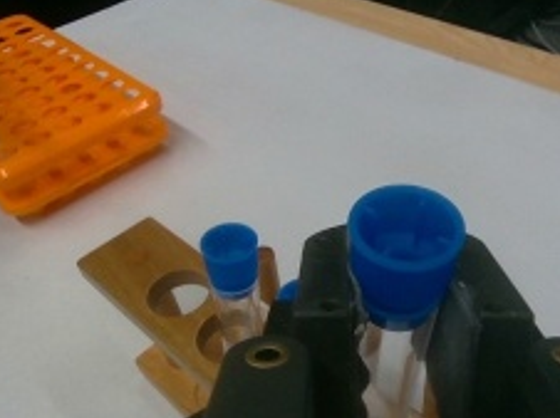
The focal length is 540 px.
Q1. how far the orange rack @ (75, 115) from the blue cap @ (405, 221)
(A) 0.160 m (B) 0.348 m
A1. B

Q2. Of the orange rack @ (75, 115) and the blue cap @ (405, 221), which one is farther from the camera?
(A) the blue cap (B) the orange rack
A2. B

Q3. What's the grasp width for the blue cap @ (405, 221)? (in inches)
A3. 0.6 in

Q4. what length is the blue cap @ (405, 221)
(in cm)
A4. 2.1 cm

